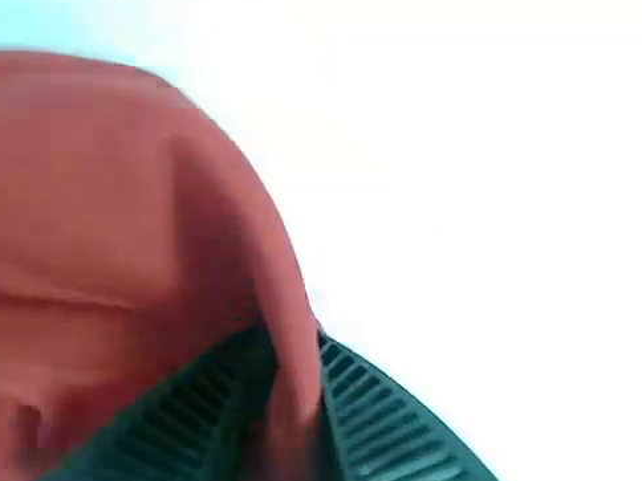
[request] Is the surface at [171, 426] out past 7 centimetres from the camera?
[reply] yes
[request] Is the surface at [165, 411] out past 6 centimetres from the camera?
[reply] yes
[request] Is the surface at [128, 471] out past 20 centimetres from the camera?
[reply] no
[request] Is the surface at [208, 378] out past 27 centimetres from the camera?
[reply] no
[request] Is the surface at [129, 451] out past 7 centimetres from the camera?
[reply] yes
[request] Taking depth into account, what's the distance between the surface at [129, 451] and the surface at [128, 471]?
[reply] 5 millimetres
